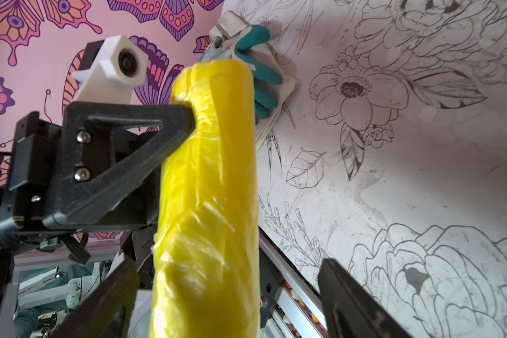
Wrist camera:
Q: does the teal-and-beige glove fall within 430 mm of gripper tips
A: yes
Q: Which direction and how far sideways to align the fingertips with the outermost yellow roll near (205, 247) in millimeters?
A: 10 mm to the left
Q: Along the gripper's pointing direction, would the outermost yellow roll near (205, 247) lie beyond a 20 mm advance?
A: no
